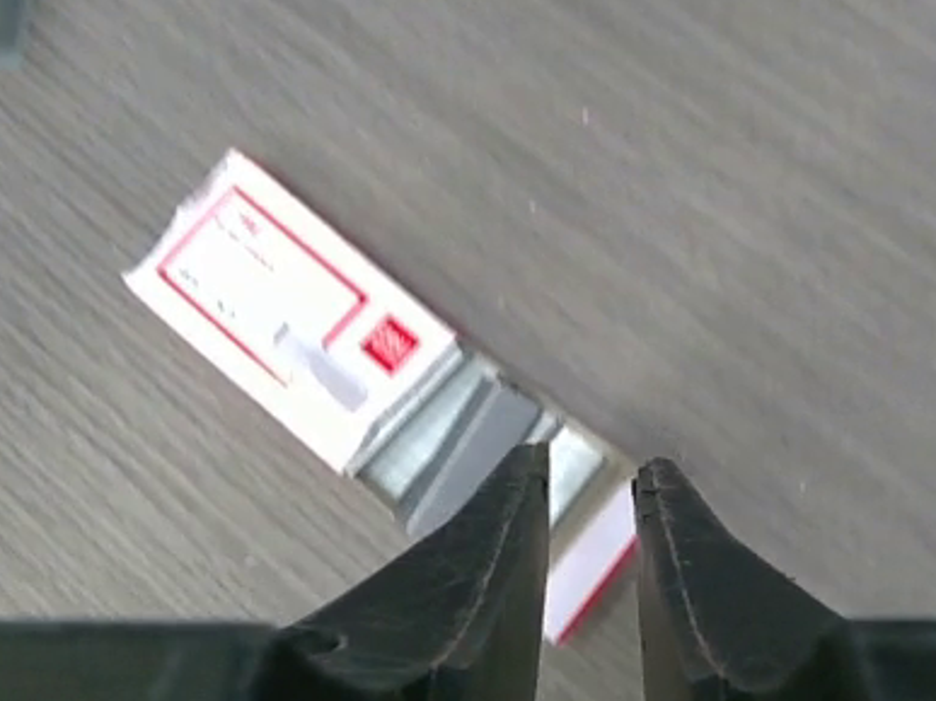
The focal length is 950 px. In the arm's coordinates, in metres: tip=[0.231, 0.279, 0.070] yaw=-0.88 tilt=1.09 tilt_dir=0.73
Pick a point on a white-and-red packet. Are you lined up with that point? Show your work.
White-and-red packet: pixel (291, 298)
Spot straight below the gripper: (609, 499)
Error right in the image ≈ -0.069 m
Error up in the image ≈ 0.042 m
Image right, in the arm's axes = (cos(yaw), sin(yaw)) = (cos(-0.88), sin(-0.88)) = (0.637, -0.771)
Image up, in the arm's axes = (-sin(yaw), cos(yaw)) = (0.771, 0.637)
Move = error right · image right + error up · image up = -0.069 · (0.637, -0.771) + 0.042 · (0.771, 0.637) = (-0.012, 0.080) m
Target = tip + move = (0.231, 0.279) + (-0.012, 0.080) = (0.219, 0.359) m
Length of the move = √((-0.012)² + 0.080²) = 0.081 m
Lined up (within 0.02 m)? 0.081 ≥ 0.02, so no
